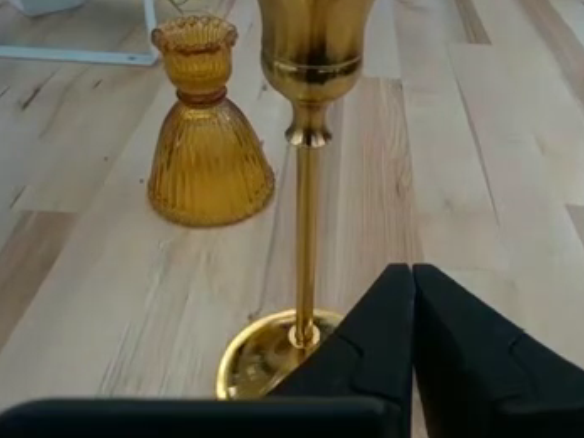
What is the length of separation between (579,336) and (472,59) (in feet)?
1.034

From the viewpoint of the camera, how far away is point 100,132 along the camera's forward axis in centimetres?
38.8

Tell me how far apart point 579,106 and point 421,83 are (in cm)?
13.2

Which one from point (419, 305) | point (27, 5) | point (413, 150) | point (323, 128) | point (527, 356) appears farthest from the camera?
point (27, 5)

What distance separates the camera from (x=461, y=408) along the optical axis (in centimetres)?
6.9

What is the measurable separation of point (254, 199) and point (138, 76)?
0.635 ft

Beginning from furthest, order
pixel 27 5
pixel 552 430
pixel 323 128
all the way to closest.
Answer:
pixel 27 5 → pixel 323 128 → pixel 552 430

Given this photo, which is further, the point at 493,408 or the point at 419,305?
the point at 419,305

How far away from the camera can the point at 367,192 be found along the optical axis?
335mm

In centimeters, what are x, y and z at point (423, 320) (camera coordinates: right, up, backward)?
(2.1, -1.6, -8.4)

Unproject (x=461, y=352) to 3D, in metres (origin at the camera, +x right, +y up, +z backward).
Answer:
(0.022, -0.017, -0.068)

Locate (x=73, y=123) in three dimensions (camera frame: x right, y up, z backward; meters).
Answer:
(-0.149, 0.066, -0.395)

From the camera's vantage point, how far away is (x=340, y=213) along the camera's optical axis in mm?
320

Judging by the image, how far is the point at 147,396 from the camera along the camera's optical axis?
0.769 ft

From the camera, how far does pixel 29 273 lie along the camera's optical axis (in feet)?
0.945

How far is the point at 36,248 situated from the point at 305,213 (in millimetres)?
187

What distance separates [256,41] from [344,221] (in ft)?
0.856

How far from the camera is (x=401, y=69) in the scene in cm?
46.5

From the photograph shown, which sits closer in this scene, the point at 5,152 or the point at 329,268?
the point at 329,268

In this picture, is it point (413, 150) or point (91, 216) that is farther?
point (413, 150)

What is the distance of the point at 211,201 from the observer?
0.308m

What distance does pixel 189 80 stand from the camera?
283mm

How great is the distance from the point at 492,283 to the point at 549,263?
0.040m
